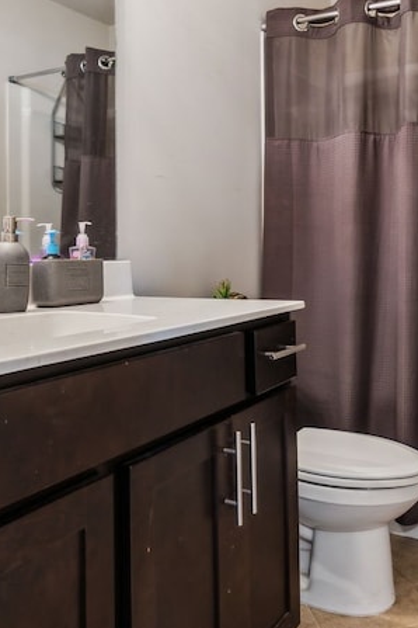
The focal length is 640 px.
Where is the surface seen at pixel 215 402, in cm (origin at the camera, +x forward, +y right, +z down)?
(116, 2, 15)

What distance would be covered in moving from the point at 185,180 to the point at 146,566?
122cm

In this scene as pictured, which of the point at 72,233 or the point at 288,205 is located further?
the point at 288,205

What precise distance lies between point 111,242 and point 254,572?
0.86 meters

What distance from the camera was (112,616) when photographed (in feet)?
3.15

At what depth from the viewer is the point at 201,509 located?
3.74 feet

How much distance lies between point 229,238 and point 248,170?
11.2 inches

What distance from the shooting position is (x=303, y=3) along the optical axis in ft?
8.36

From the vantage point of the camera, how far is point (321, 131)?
86.4 inches

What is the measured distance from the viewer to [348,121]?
210 cm

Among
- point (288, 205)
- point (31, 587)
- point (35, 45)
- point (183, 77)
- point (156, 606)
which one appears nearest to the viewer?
point (31, 587)

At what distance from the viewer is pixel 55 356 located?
818mm

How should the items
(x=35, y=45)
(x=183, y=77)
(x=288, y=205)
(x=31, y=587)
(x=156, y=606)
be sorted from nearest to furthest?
(x=31, y=587)
(x=156, y=606)
(x=35, y=45)
(x=183, y=77)
(x=288, y=205)

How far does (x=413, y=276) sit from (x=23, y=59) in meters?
1.28

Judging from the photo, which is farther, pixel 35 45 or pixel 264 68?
pixel 264 68

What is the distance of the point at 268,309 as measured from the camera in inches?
51.4

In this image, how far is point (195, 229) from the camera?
2010 millimetres

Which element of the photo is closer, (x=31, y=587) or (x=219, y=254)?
(x=31, y=587)

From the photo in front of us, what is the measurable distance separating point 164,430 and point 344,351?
124 centimetres

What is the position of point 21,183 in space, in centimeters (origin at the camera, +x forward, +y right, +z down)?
(145, -41, -30)

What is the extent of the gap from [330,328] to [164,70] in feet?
3.30

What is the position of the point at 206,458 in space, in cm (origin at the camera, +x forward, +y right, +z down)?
(115, 0, 24)

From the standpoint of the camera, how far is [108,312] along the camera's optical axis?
1.34 m
